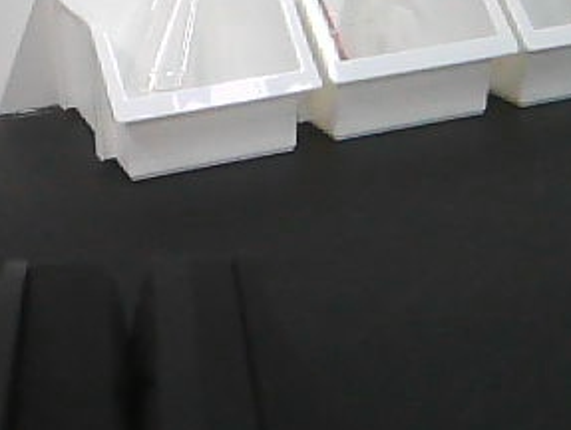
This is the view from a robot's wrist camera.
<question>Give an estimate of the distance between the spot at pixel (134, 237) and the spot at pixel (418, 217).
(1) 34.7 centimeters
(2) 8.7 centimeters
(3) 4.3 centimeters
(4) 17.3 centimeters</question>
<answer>4</answer>
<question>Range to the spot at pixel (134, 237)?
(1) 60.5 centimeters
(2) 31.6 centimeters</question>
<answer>1</answer>
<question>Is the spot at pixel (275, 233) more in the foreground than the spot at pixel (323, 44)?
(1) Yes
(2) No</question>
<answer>1</answer>
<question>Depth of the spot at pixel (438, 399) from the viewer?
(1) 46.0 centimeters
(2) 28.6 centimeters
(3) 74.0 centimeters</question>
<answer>1</answer>
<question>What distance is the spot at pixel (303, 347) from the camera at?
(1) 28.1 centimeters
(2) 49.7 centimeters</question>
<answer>2</answer>
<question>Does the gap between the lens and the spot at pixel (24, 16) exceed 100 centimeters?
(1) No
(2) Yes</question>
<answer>1</answer>
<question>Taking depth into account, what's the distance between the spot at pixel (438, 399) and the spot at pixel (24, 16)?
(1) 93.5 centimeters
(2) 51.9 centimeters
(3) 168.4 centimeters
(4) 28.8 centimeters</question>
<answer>2</answer>
